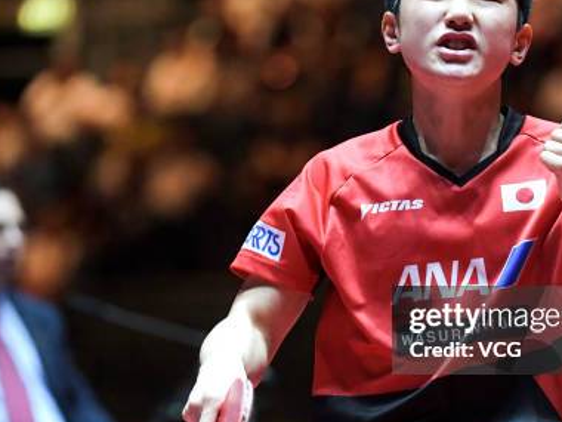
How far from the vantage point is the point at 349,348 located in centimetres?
549

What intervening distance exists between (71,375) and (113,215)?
7.09m

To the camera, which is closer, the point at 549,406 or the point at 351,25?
the point at 549,406

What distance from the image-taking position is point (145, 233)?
17.7 m

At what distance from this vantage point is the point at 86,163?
18341 mm

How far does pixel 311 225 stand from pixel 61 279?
38.9 ft

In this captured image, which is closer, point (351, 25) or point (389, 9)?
point (389, 9)

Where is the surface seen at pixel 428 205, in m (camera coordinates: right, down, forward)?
(0.25, -0.01, 5.48)

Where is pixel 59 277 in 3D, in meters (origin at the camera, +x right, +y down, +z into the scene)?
(-1.21, 0.36, 17.45)

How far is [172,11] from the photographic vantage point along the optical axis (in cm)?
2183

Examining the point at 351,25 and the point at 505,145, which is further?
the point at 351,25

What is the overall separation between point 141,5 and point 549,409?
55.8 ft

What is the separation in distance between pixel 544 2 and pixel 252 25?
229 centimetres

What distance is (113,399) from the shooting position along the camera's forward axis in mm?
15785

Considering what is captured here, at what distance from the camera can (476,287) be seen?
538cm

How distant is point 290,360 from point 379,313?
984cm

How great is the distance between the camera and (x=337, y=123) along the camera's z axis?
55.3 feet

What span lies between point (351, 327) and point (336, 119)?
11.5 m

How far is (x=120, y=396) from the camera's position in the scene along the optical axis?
15699 millimetres

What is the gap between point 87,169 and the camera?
18.3 meters

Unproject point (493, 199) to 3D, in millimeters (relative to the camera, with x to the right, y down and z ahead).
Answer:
(363, -20, 5446)
